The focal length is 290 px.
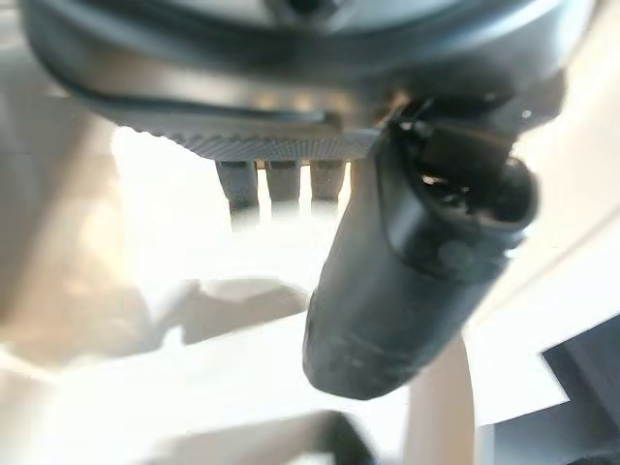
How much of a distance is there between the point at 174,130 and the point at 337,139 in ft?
0.132

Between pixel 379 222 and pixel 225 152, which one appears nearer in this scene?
pixel 379 222

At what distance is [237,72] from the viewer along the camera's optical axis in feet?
0.179

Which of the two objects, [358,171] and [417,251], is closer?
[417,251]

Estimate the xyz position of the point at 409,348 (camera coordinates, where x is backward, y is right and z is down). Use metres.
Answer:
(-0.073, 0.021, 0.026)

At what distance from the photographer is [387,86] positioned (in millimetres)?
52

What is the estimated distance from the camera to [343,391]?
95mm

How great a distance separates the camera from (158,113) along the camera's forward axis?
64mm

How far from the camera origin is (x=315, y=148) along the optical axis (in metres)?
0.081

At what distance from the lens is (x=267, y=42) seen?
48 millimetres

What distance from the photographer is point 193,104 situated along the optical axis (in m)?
0.062

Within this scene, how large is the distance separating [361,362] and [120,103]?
8.5 centimetres

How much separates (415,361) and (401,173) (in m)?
0.050

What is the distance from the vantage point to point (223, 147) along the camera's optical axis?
3.17 inches

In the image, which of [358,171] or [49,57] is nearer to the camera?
[49,57]

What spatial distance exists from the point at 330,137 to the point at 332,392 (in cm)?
8.0

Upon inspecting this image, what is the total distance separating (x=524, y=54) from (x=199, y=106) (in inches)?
2.39

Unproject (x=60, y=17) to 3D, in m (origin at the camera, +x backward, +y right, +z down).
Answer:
(-0.045, -0.042, -0.036)

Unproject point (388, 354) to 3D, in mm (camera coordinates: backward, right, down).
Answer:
(-76, 17, 28)

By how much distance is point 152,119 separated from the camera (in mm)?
67
